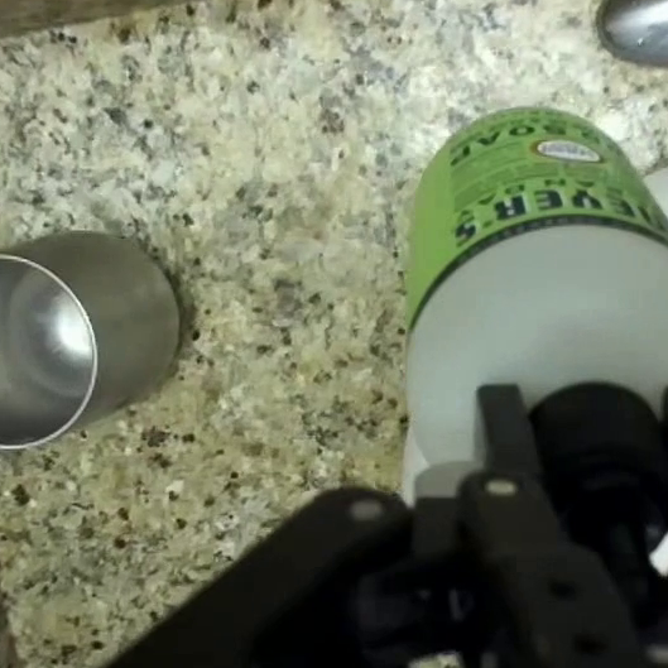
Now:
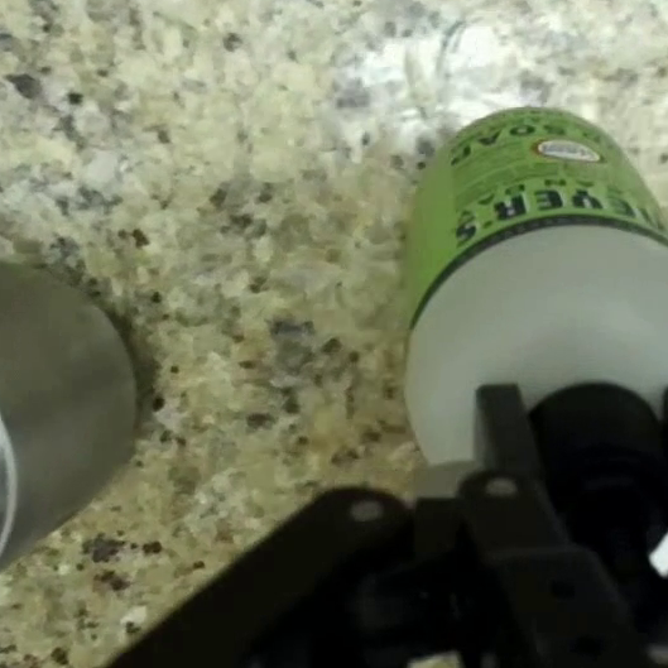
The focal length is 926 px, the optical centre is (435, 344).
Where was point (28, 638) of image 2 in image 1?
[102, 499]
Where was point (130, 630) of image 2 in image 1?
[173, 497]
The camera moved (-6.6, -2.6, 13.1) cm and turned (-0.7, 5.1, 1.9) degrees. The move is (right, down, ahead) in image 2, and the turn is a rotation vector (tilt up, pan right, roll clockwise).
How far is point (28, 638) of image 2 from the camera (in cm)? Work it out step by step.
Match in image 1: (102, 499)
Lens distortion: small
With the camera's turn undone = (102, 499) rotated by (0.7, -5.1, -1.9) degrees = (12, 506)
Shift in y = 506 - 638 = -132 px
Pixels from centre = 506 - 344 = 162 px
Depth = (focal length × move down - pixels from centre × move ahead) / shift = (926 × (-2.6) - 162 × 13.1) / (-132) = (-2407.6 - 2122.2) / (-132) = -4529.8 / (-132) = 34.3 cm
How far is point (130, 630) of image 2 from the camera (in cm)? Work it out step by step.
Match in image 1: (173, 497)
Lens distortion: small
With the camera's turn undone = (173, 497) rotated by (0.7, -5.1, -1.9) degrees = (87, 500)
Shift in y = 500 - 630 = -130 px
Pixels from centre = 500 - 344 = 156 px
Depth = (focal length × move down - pixels from centre × move ahead) / shift = (926 × (-2.6) - 156 × 13.1) / (-130) = (-2407.6 - 2043.6) / (-130) = -4451.2 / (-130) = 34.2 cm
